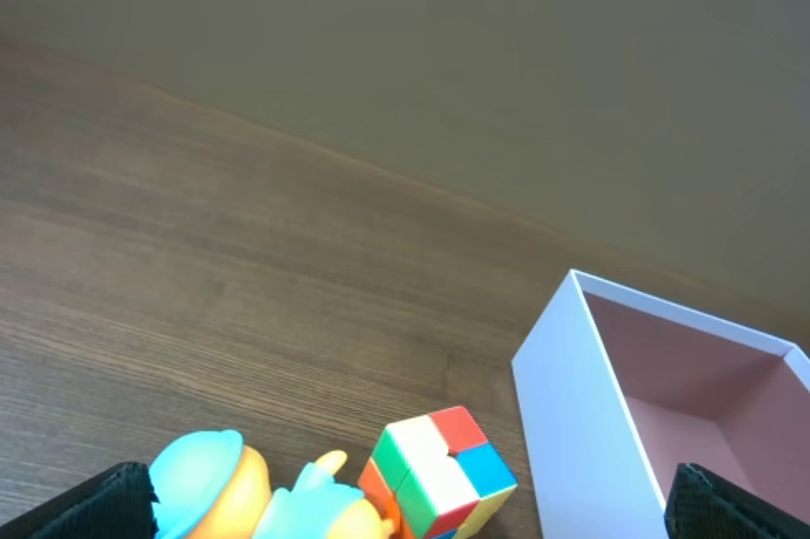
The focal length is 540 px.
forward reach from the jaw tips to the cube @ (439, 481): 4.3 in
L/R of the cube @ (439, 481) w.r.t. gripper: Right
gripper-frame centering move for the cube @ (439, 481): 0.5 in right, 4.2 in down
